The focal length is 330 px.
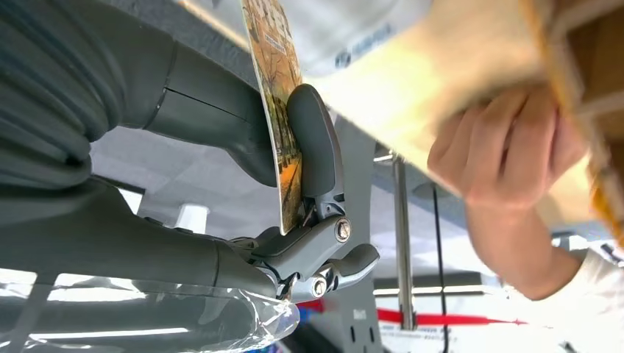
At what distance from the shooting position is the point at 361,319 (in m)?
1.17

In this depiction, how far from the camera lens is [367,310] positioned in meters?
1.21

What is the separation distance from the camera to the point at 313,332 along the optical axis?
3.768 ft

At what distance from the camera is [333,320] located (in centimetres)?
112.6
